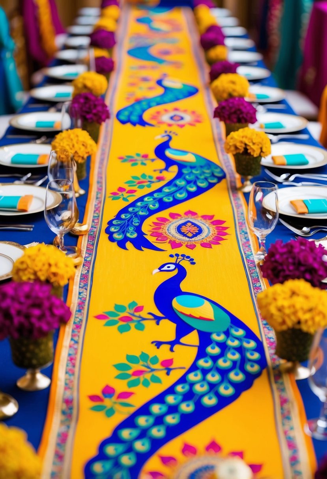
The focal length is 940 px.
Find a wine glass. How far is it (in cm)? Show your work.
Position in the image: (263, 212)
Edge pixels: (260, 260), (264, 181)
Span in pixels = sqrt((264 - 260)**2 + (260 - 181)**2) = 79 px
Actual span ~ 20.9 cm
Distance from the camera = focal length * actual span / span in pixels = 940 * 20.9 / 79 = 248.7 cm
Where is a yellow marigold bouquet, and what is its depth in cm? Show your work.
Position in the image: (43, 266)
Edge pixels: (13, 265), (73, 266)
Span in pixels = sqrt((73 - 13)**2 + (266 - 265)**2) = 60 px
Actual span ~ 13.9 cm
Distance from the camera = focal length * actual span / span in pixels = 940 * 13.9 / 60 = 217.8 cm
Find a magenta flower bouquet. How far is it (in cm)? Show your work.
Position in the image: (235, 111)
Edge pixels: (214, 110), (255, 113)
Span in pixels = sqrt((255 - 214)**2 + (113 - 110)**2) = 41 px
Actual span ~ 13.8 cm
Distance from the camera = focal length * actual span / span in pixels = 940 * 13.8 / 41 = 316.4 cm
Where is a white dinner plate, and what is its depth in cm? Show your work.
Position in the image: (41, 117)
Edge pixels: (9, 121), (70, 121)
Span in pixels = 70 - 9 = 61 px
Actual span ~ 23.1 cm
Distance from the camera = focal length * actual span / span in pixels = 940 * 23.1 / 61 = 356.0 cm
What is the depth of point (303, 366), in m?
2.145
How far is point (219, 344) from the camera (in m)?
2.211
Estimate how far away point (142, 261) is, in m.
2.520
